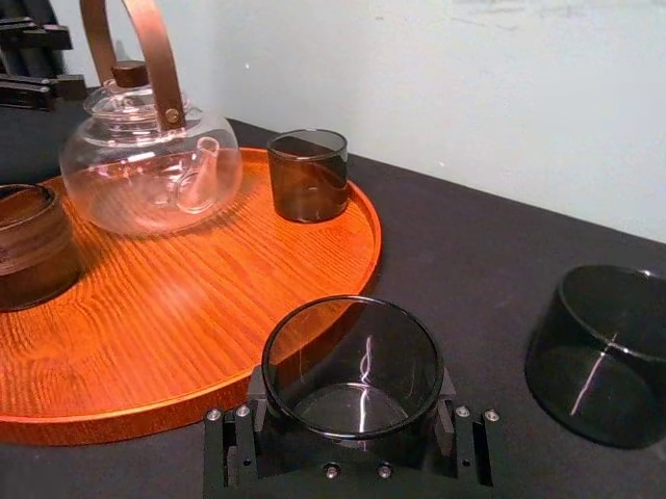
Does the point at x=241, y=384 sit beyond the 0.09 meters mark from the camera? Return a boolean. -> true
Determine the distance from the point at x=157, y=86 to the point at x=608, y=126. -> about 0.346 meters
Can you measure the point at x=319, y=83 to the point at x=511, y=209? -> about 0.271 meters
between the point at x=608, y=126 and the point at x=319, y=83 which is further from camera -> the point at x=319, y=83
the depth at the point at x=511, y=209? -> about 0.379 meters
Is the point at x=389, y=440 farther from the camera than the point at x=544, y=204, or is it the other way around? -> the point at x=544, y=204
How far is the point at x=389, y=440 to the point at x=241, y=384? -> about 0.086 meters
